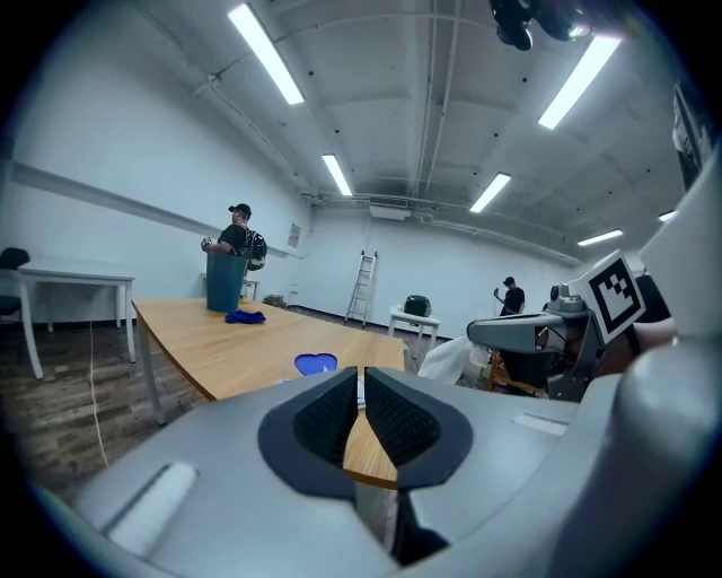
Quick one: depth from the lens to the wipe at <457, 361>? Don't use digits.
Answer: eighteen centimetres
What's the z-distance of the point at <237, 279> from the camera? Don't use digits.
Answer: seventy-three centimetres
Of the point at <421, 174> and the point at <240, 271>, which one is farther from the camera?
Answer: the point at <421, 174>
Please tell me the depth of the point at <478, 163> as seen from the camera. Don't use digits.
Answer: two hundred thirty-seven centimetres
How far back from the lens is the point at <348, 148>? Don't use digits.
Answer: two hundred sixty-six centimetres
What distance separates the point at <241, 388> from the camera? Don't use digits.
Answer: twenty-seven centimetres
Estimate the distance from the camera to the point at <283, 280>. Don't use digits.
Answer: four hundred seven centimetres
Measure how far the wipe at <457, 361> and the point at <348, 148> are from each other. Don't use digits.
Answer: three hundred sixty-two centimetres
